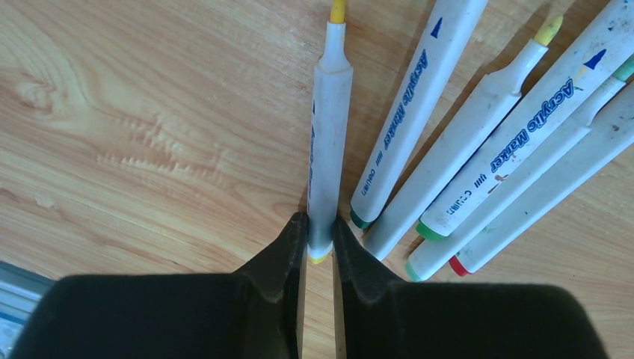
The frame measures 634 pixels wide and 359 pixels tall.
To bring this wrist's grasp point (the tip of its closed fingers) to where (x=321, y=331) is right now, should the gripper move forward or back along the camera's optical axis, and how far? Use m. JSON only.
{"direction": "forward", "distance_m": 0.066}

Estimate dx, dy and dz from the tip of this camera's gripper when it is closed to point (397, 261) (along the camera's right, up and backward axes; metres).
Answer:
(0.038, -0.020, -0.010)

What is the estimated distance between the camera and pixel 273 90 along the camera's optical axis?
116 mm

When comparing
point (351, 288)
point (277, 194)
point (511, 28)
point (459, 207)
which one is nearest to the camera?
point (351, 288)

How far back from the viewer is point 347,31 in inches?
3.88

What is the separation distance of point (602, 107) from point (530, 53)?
0.105 feet

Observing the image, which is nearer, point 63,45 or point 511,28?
point 511,28

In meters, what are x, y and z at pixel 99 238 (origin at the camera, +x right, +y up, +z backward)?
(-0.135, -0.033, -0.193)

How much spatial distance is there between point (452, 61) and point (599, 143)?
53 mm

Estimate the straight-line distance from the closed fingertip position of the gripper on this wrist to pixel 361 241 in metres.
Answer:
0.021

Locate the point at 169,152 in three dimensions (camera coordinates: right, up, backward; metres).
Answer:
(-0.068, 0.014, -0.142)

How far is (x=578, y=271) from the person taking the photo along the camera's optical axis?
0.470 feet

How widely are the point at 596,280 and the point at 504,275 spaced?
3.8cm

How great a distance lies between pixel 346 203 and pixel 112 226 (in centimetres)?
13.9

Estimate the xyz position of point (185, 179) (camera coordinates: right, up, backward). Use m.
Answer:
(-0.064, 0.001, -0.151)

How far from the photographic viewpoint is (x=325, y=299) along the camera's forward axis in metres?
0.191

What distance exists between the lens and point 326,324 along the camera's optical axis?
0.208 metres

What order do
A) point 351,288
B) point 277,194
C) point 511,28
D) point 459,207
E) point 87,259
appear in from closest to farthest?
point 351,288, point 511,28, point 459,207, point 277,194, point 87,259

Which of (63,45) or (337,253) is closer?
(337,253)

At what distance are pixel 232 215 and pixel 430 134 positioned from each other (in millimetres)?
100

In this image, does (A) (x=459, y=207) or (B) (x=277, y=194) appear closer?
(A) (x=459, y=207)

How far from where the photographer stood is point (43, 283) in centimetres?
24.8

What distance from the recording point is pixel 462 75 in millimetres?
101

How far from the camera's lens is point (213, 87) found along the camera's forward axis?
0.391ft

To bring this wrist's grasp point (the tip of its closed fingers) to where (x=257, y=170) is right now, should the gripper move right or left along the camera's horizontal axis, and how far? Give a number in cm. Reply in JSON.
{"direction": "left", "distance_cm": 2.7}

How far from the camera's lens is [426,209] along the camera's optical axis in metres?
0.126

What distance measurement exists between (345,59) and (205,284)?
81 mm
